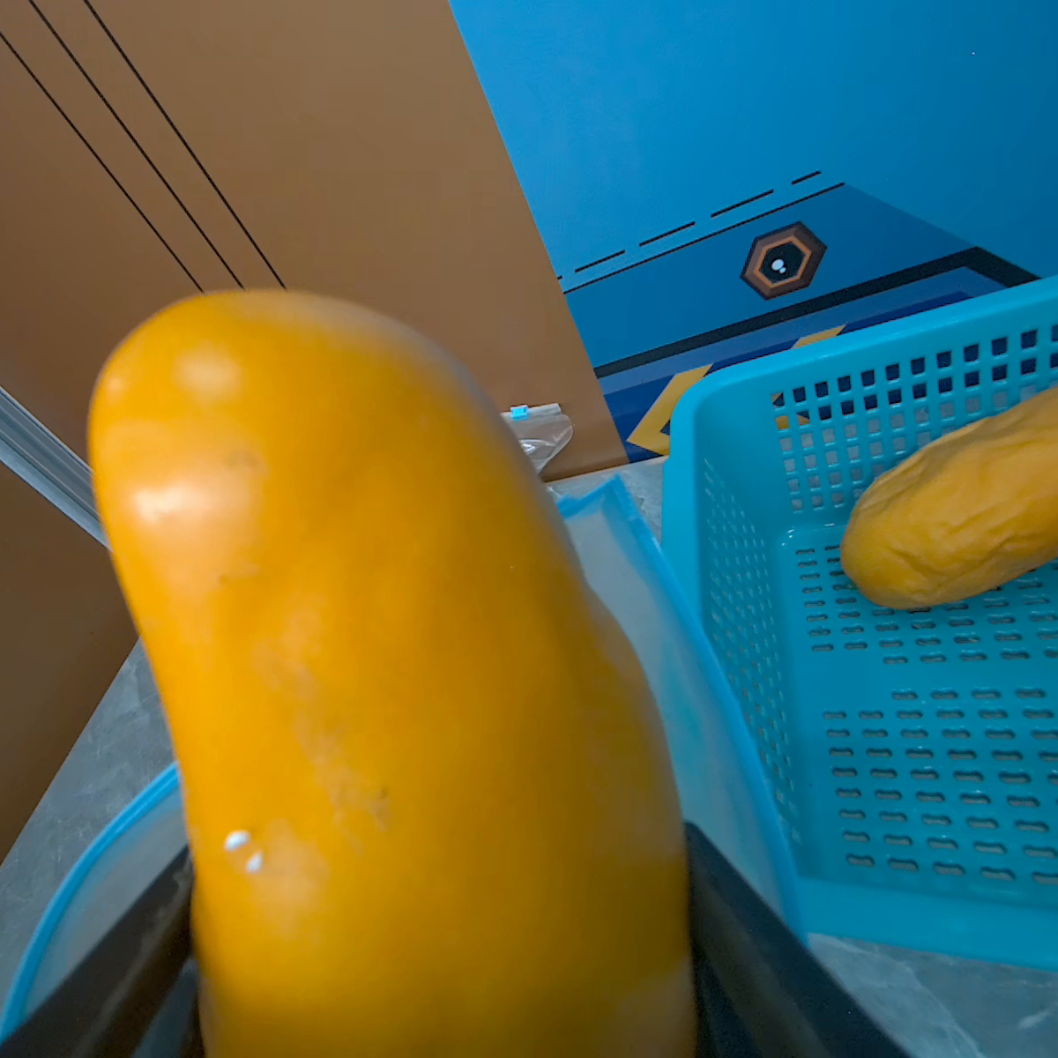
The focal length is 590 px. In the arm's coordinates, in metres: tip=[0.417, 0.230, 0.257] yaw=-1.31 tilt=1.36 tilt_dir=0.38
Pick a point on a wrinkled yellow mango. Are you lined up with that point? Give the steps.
Wrinkled yellow mango: pixel (1041, 472)
Spot straight below the gripper: (453, 855)
Offset right in the image ≈ 0.193 m
Offset up in the image ≈ 0.165 m
Image right, in the arm's axes = (cos(yaw), sin(yaw)) = (cos(-1.31), sin(-1.31)) = (0.258, -0.966)
Image up, in the arm's axes = (-sin(yaw), cos(yaw)) = (0.966, 0.258)
Move = offset right × image right + offset up × image up = 0.193 × (0.258, -0.966) + 0.165 × (0.966, 0.258) = (0.209, -0.144) m
Goal = tip + move = (0.417, 0.230) + (0.209, -0.144) = (0.626, 0.086) m
Length of the move = √(0.209² + (-0.144)²) = 0.254 m
Lined up (within 0.02 m)? 0.254 ≥ 0.02, so no
